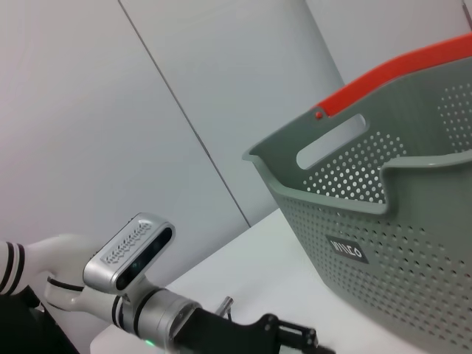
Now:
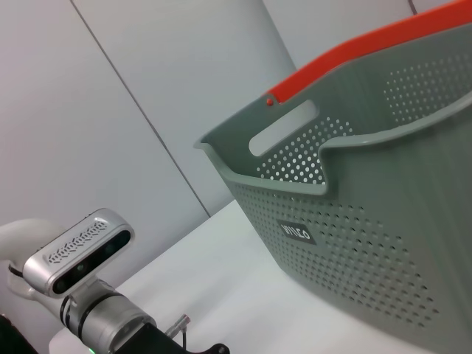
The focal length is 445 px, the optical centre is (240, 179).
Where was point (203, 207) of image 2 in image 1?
[244, 216]
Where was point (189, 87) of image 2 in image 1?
[234, 97]
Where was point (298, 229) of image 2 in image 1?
[349, 246]
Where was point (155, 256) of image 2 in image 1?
[196, 263]
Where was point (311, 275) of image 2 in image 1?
[360, 294]
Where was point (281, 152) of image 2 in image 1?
[328, 166]
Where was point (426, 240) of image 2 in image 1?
out of view
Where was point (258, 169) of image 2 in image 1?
[305, 182]
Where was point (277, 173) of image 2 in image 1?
[324, 187]
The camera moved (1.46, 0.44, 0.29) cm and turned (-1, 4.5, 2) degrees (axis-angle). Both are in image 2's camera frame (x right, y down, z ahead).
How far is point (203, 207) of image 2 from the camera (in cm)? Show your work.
Match in image 1: (244, 216)
Lens distortion: small
With the camera's turn undone = (244, 216) rotated by (1, -4.5, -2) degrees = (210, 209)
Parallax in x = 210 - 203 = 7 px, too small to triangulate
Estimated depth ≈ 92.7 cm
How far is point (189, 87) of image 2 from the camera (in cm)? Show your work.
Match in image 1: (234, 97)
Lens distortion: small
With the camera's turn undone = (234, 97) rotated by (1, -4.5, -2) degrees = (196, 89)
Parallax in x = 196 - 189 = 7 px, too small to triangulate
Estimated depth ≈ 88.9 cm
